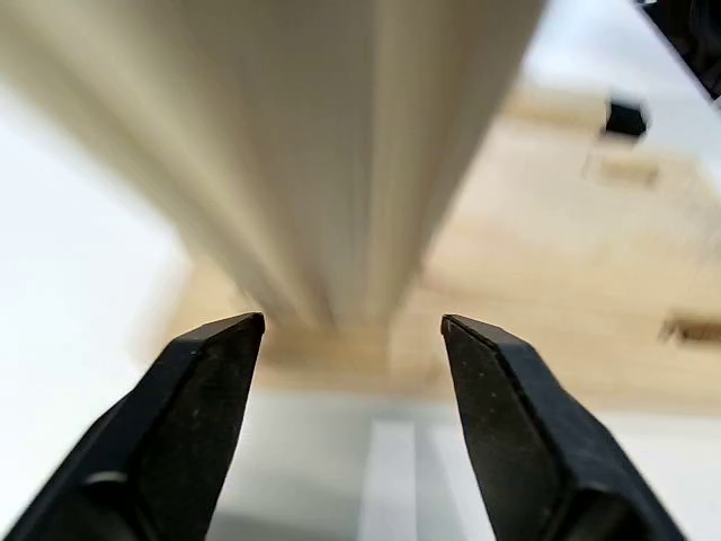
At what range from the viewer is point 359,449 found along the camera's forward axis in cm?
11.5

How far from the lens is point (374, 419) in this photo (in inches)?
4.67

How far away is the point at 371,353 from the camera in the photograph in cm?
11.5

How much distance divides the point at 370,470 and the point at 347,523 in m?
0.016

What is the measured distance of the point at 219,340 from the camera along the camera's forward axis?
76mm

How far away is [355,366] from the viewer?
11.5cm

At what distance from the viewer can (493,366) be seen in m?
0.068

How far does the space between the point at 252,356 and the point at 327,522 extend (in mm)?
58

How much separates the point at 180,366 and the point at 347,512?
0.075 meters

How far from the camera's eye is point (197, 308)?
0.401ft

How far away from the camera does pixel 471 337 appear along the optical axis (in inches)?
3.15

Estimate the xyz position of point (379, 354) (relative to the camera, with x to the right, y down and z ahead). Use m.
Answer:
(0.006, 0.020, 0.115)

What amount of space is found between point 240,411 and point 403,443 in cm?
5.9

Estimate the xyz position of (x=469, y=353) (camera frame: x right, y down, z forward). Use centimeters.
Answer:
(2.6, 1.4, 8.1)

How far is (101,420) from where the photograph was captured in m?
0.056

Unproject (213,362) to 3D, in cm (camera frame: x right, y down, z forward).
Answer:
(-3.1, 1.4, 7.2)
